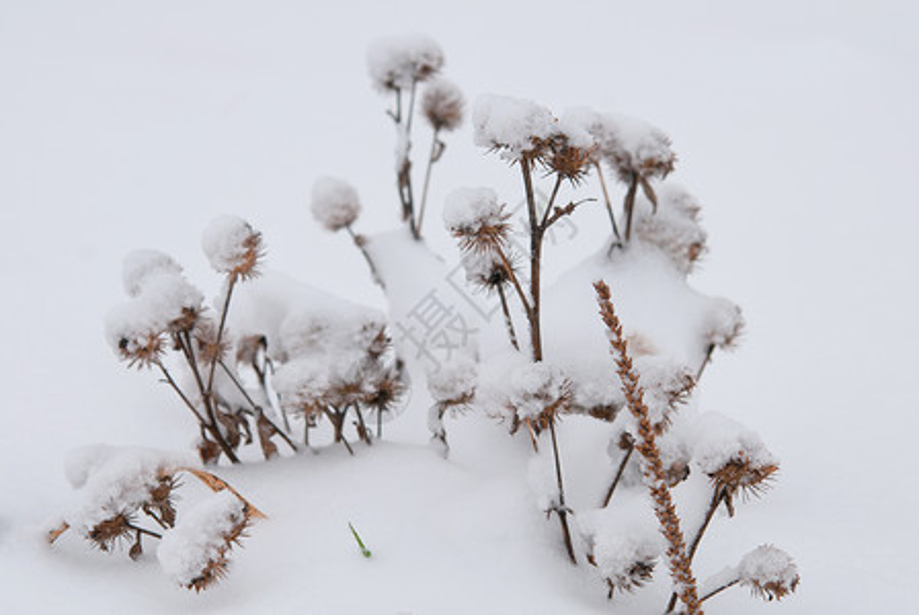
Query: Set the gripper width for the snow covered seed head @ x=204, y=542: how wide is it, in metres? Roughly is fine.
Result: 0.03 m
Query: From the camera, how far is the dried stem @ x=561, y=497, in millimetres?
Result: 604 mm
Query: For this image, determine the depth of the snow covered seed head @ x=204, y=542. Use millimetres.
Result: 570 mm
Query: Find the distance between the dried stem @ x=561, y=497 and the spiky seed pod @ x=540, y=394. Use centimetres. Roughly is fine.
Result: 6 cm
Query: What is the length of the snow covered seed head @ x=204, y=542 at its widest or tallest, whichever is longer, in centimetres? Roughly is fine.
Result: 4 cm
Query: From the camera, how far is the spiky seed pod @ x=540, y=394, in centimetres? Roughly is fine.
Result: 57 cm
